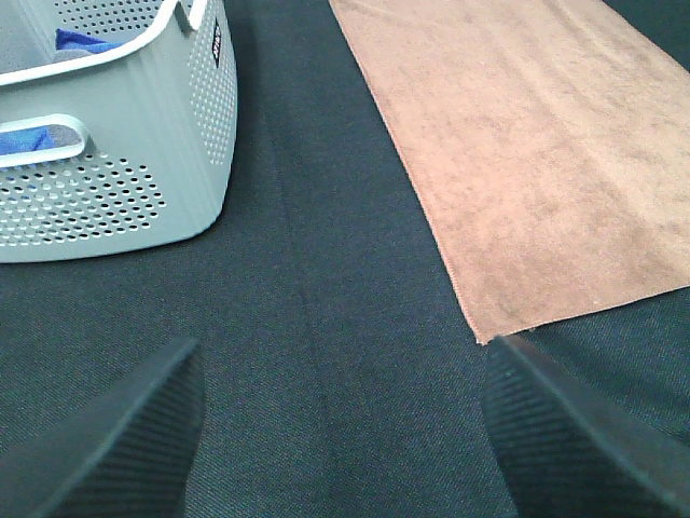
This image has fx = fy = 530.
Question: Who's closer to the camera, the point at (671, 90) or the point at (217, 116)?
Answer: point at (217, 116)

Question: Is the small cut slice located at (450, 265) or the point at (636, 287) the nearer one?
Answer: not in view

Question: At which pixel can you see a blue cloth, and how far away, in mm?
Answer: (87, 42), 631 mm

